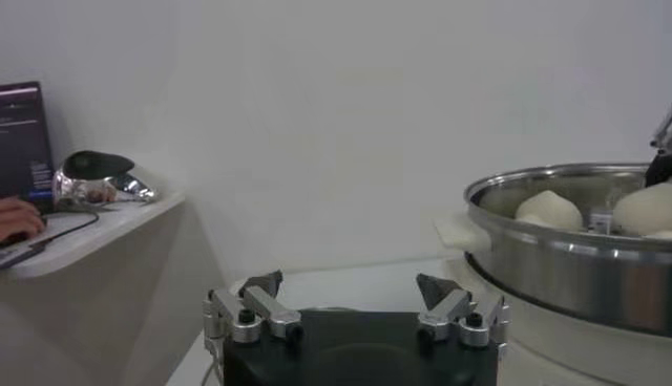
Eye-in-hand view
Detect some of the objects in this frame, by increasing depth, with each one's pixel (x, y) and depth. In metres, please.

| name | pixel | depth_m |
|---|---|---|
| metal steamer pot | [603, 275] | 0.250 |
| white steamed bun | [648, 211] | 0.365 |
| white steamed bun | [545, 209] | 0.426 |

